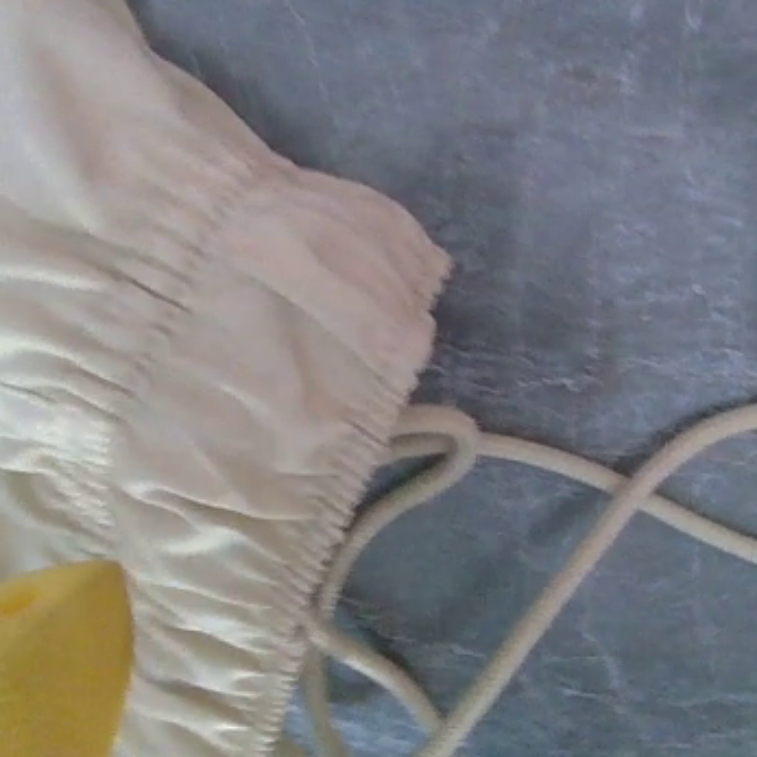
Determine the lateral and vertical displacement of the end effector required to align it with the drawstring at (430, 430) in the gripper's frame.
0.6cm left / 4.1cm down
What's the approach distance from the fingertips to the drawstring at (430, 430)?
8.9cm
